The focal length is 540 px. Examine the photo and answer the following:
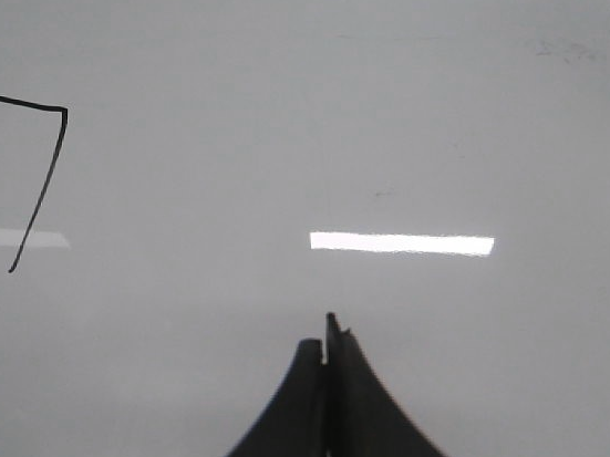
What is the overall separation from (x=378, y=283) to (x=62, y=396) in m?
0.204

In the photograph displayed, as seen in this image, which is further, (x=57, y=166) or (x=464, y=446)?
(x=57, y=166)

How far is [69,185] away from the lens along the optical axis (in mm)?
350

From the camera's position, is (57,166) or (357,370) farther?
(57,166)

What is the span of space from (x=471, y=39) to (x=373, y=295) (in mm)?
168

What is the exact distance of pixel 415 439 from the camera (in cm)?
7.5

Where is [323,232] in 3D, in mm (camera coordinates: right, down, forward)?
(12, 3, 334)

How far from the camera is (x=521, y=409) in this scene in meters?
0.315

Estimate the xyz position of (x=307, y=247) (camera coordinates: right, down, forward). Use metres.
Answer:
(0.001, 0.012, 0.334)

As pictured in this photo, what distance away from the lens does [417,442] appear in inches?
2.94

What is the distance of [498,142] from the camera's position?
0.329 m

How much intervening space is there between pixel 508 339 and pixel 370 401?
0.261 m

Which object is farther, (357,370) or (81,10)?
(81,10)

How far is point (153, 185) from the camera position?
13.60 inches

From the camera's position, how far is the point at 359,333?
327 mm

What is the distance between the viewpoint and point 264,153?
1.118ft

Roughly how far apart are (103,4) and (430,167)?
233 millimetres
